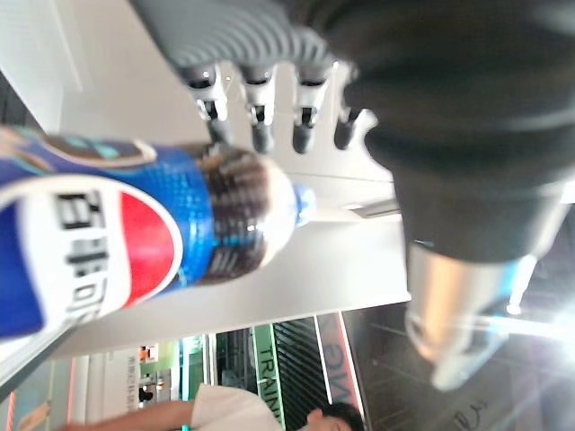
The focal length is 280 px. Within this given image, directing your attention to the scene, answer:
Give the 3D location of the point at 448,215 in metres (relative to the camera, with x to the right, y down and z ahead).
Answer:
(0.037, -0.004, 0.067)

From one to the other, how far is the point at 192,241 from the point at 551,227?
0.094 meters

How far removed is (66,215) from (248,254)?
0.180ft

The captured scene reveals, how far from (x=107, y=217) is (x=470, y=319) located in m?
0.105

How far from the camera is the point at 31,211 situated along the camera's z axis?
2.37 inches

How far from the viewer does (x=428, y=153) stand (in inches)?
2.37

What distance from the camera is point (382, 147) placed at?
2.64 inches

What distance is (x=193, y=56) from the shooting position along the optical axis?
0.295 feet

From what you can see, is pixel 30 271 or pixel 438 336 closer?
pixel 30 271

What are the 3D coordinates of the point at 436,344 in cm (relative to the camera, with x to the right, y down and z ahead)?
(5.0, 4.0, 9.9)

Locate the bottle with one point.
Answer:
(135, 246)

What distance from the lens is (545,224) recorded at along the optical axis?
63 mm

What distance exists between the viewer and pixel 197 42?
0.273 ft

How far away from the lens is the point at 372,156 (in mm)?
72

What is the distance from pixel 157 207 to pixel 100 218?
0.014m

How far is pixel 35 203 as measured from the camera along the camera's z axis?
6.1 centimetres

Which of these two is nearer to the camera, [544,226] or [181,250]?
[544,226]
